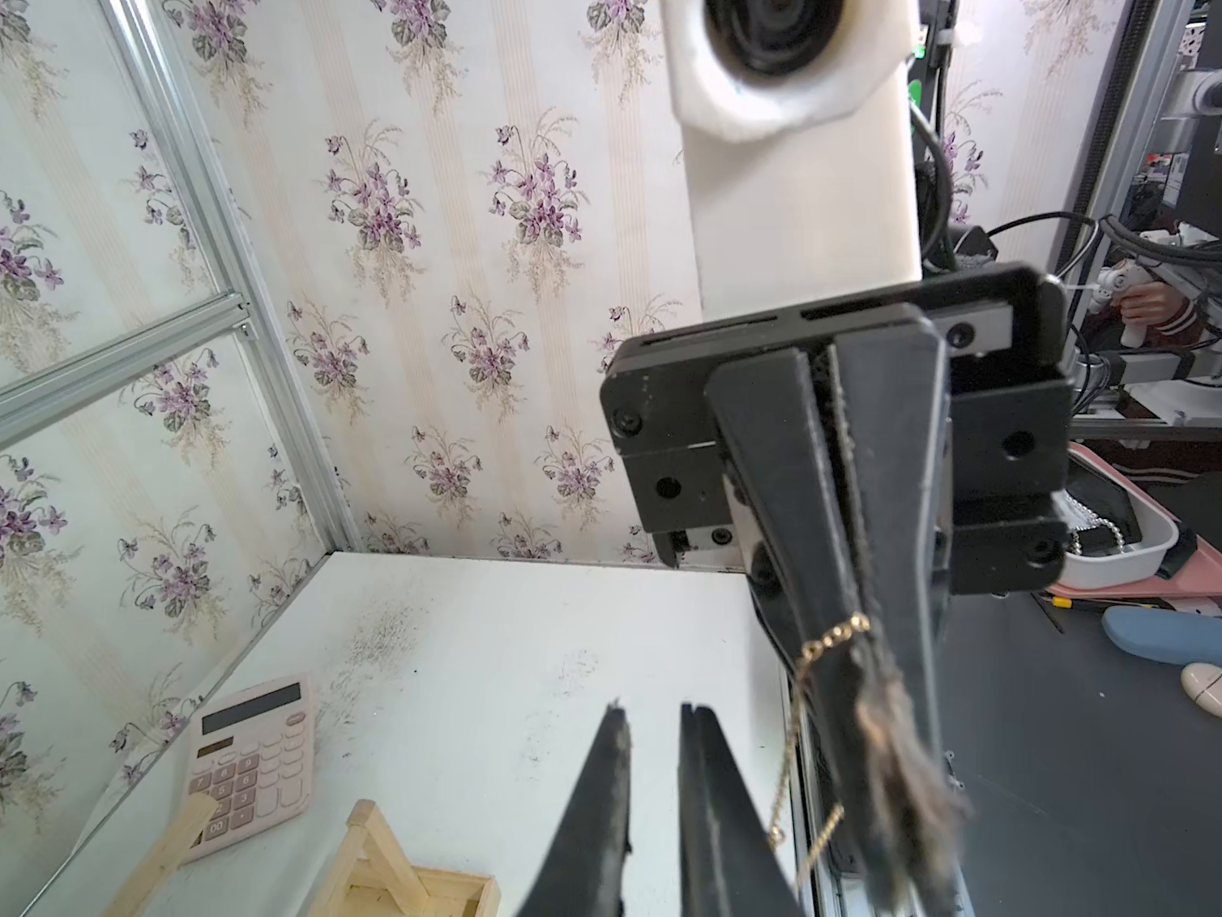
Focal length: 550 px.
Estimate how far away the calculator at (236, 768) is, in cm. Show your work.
Actual size ≈ 13.0 cm
Edge pixels: (189, 768), (312, 768)
Size in pixels = 312 − 189 = 123 px
Depth = focal length × actual size ÷ size in pixels = 550 × 13.0 ÷ 123 = 58.1 cm
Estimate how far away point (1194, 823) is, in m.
0.52
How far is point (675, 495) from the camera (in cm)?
14.4
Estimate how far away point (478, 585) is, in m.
0.81
